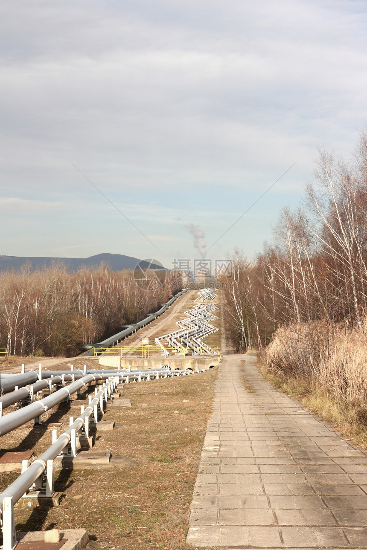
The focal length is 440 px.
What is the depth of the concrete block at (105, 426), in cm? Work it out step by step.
Edges: (96, 425), (114, 425)
Real span: about 38.4 cm
Span in the image = 114 - 96 = 18 px
Distance from the camera = focal length * real span / span in the image = 440 * 38.4 / 18 = 938.7 cm
